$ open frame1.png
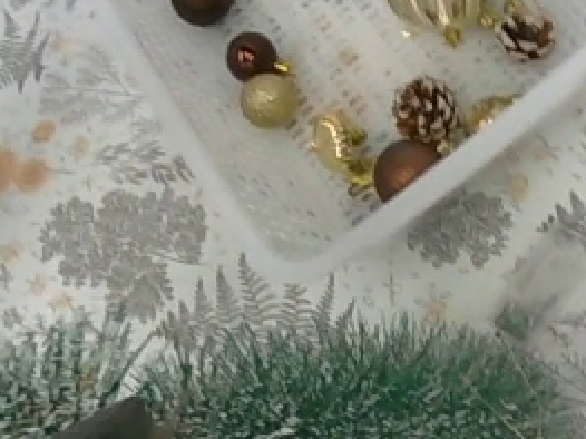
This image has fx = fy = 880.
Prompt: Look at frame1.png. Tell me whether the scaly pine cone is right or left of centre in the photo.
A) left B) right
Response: B)

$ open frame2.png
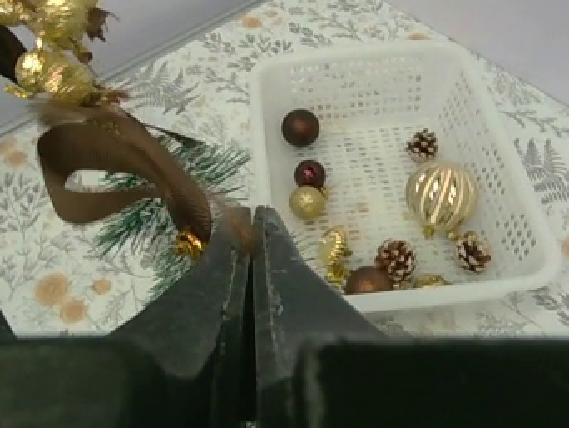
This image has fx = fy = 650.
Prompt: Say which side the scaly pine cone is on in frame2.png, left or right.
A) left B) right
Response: B)

